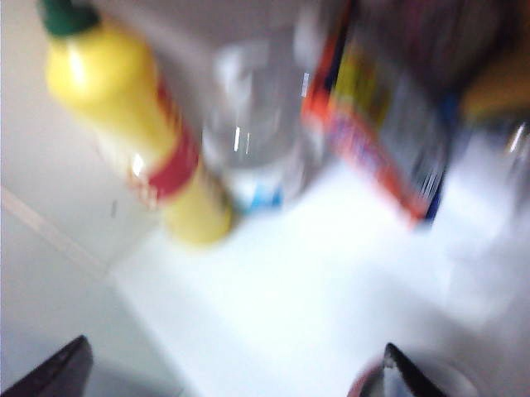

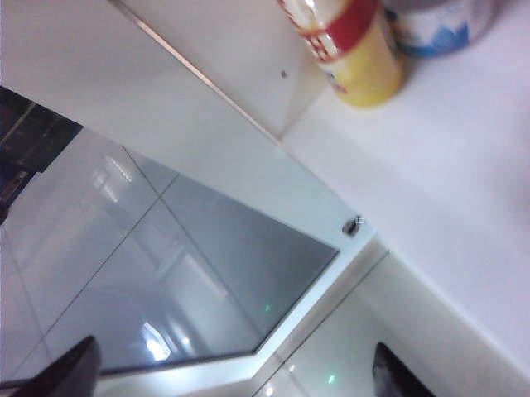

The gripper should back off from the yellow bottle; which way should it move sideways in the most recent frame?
left
